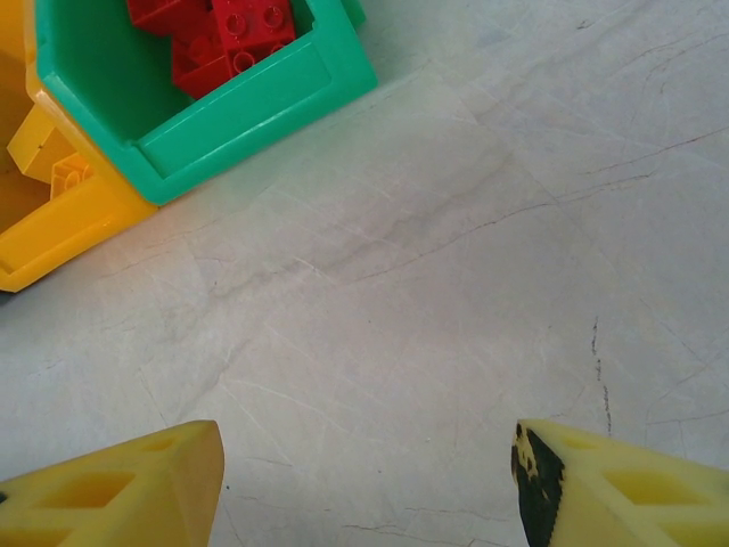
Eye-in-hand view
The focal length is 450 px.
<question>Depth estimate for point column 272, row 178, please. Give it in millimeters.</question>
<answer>The depth is 220 millimeters.</answer>
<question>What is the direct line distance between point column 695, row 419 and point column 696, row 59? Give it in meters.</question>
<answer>~0.117 meters</answer>
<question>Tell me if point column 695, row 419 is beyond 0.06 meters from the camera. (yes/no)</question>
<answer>Yes.</answer>
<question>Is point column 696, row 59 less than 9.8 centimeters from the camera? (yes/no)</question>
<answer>No.</answer>
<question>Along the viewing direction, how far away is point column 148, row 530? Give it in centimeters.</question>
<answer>About 6.4 centimeters from the camera.</answer>
